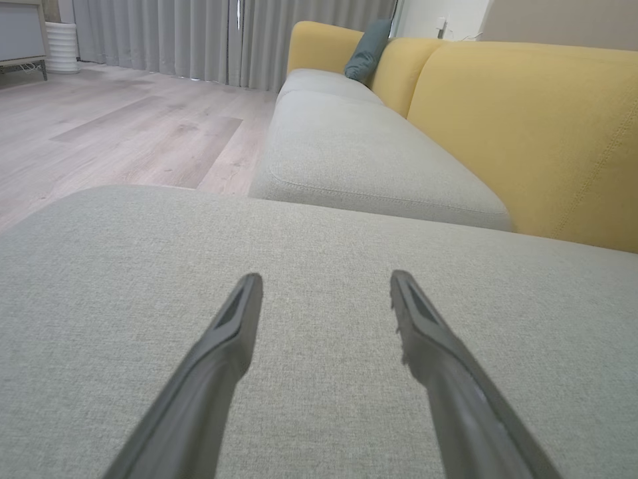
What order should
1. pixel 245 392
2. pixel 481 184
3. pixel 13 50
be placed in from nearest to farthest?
1. pixel 245 392
2. pixel 481 184
3. pixel 13 50

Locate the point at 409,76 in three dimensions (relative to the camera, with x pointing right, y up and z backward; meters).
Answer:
(0.445, 0.807, -1.621)

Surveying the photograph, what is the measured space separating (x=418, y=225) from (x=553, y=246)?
0.21 m

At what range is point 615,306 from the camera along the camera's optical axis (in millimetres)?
335

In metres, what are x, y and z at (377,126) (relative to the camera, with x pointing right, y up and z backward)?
(0.181, 0.347, -1.013)

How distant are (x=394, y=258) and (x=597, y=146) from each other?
1.707 feet

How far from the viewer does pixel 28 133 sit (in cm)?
149.2

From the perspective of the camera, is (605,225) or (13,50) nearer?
(605,225)

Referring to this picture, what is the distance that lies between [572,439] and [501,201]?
0.64 metres

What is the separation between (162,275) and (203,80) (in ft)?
12.46

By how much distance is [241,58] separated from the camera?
342.2 cm

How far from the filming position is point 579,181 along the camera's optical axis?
60.7cm

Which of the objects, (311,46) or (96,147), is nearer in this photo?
(96,147)

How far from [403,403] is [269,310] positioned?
0.12 meters

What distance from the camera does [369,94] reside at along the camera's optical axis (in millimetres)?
1830

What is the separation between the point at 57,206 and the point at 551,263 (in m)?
0.61

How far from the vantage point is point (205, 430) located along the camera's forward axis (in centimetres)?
6.1

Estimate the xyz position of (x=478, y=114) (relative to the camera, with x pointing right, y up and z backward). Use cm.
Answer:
(47.3, 37.3, -96.4)

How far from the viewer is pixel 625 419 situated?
218 mm

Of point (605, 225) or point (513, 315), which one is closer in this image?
point (513, 315)

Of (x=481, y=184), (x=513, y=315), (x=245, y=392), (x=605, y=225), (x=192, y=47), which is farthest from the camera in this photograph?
(x=192, y=47)

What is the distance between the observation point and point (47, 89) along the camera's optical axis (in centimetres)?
220.3

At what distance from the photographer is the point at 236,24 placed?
128.59 inches
